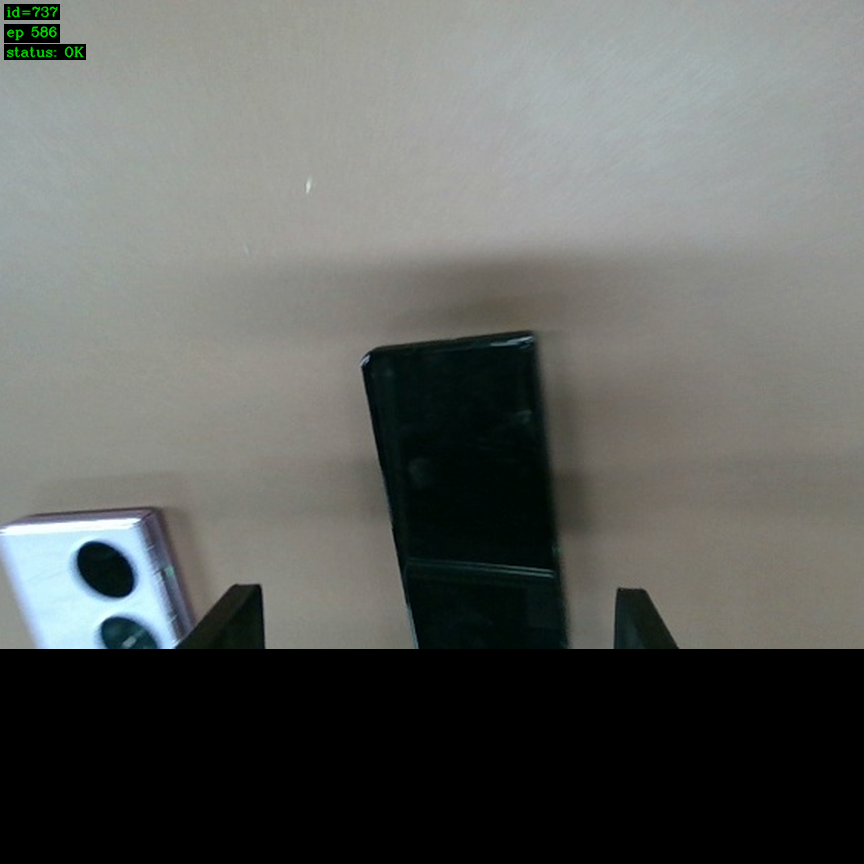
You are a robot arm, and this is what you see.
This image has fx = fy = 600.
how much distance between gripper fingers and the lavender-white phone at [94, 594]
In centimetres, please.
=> 21.3 cm
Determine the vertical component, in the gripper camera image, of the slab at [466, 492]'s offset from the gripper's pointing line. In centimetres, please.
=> 0.8 cm up
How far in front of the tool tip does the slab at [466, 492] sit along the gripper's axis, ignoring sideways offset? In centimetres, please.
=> 7.8 cm
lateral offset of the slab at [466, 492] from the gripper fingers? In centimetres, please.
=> 0.5 cm to the right
